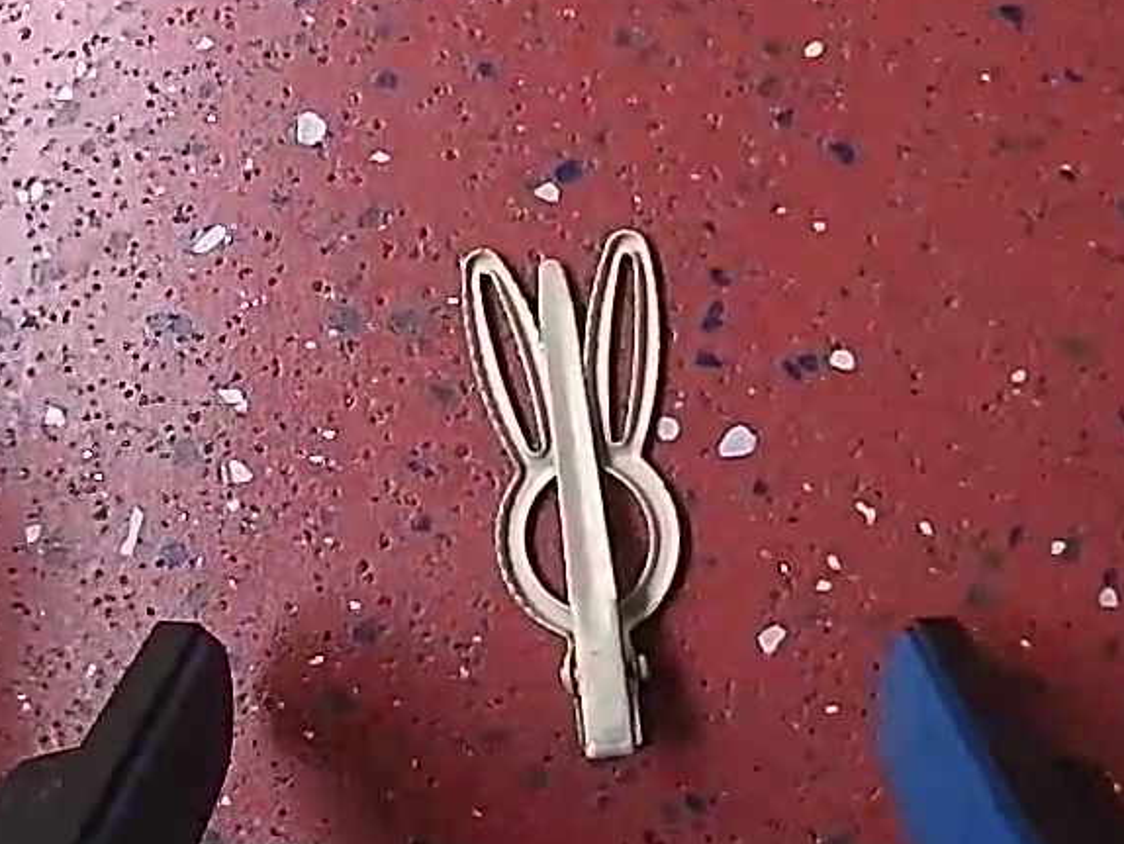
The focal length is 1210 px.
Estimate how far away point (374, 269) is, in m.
0.136
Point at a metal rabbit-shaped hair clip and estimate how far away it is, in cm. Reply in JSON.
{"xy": [576, 410], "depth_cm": 12.9}
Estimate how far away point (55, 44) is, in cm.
14.6
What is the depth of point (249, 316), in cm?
13.7
